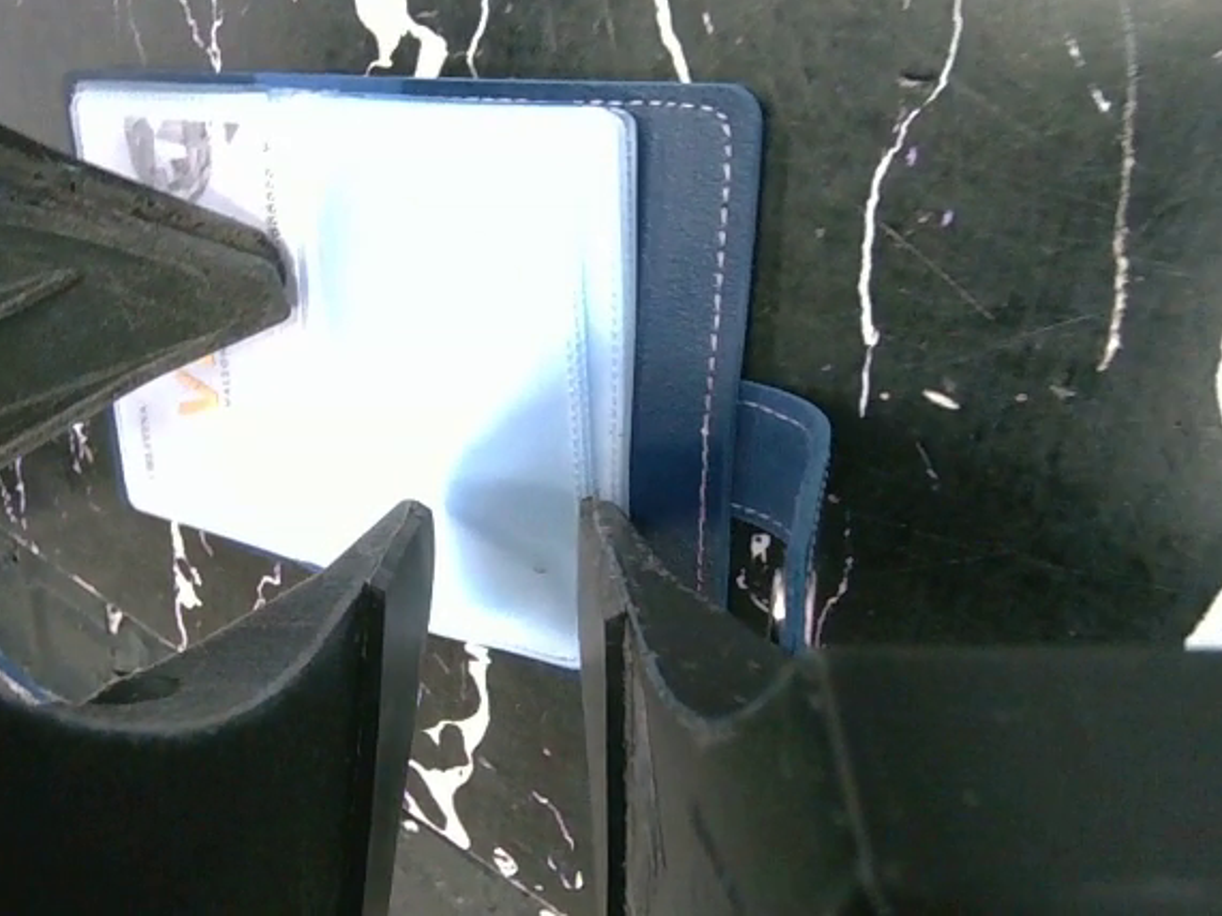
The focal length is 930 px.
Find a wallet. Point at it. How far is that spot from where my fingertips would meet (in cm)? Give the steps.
Where the fingertips would meet: at (500, 522), depth ≈ 14.9 cm
Wallet: at (493, 375), depth ≈ 15.7 cm
Forward = object depth − fingertip depth = 15.7 − 14.9 = 0.8 cm
Right of the fingertips ≈ -0.2 cm
Down from the fingertips ≈ -2.4 cm
Distance = √(forward² + right² + down²) = √(0.8² + (-0.2)² + (-2.4)²) = 2.5 cm
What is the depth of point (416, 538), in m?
0.139
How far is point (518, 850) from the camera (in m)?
0.198
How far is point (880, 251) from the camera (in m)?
0.120
